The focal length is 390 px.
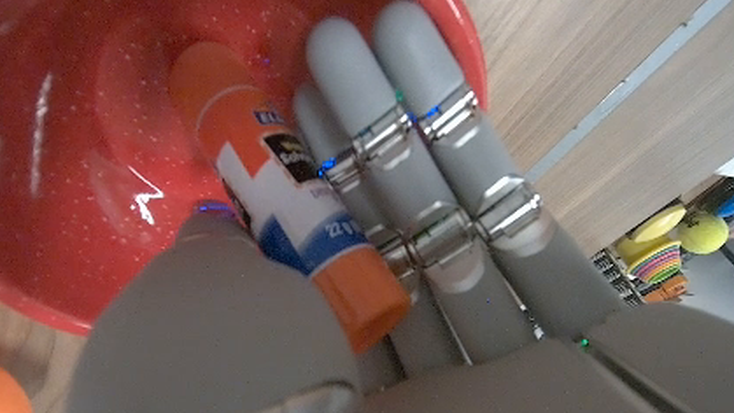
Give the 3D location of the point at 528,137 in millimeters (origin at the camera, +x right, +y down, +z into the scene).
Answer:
(98, -37, 254)

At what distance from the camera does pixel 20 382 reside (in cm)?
23.1

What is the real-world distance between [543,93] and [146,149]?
0.656 feet

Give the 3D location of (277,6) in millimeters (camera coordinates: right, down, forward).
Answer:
(-30, -59, 135)

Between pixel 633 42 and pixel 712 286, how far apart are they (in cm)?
206.5

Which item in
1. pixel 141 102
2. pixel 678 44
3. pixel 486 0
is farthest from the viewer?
pixel 678 44

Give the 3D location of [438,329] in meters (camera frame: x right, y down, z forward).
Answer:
(0.017, 0.027, 0.091)

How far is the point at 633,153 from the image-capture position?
0.327 meters

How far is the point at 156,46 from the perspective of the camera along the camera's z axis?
128 millimetres

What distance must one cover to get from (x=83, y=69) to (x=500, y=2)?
156 millimetres

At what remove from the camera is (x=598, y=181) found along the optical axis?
33.9cm

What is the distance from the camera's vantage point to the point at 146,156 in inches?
5.44

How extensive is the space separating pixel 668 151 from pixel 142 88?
0.390m

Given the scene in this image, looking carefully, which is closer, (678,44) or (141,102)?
(141,102)

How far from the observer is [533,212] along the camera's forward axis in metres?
0.087

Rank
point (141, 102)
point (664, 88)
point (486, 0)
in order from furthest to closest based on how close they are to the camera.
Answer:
point (664, 88), point (486, 0), point (141, 102)

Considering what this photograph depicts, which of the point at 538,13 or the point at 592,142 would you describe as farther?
the point at 592,142

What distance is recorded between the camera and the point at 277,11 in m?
0.137

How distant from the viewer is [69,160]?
0.420 feet

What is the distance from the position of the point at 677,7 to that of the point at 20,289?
0.307m

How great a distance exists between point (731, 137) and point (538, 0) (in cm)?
31.9

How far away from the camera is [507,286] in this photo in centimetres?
9.0

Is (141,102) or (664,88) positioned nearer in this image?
(141,102)
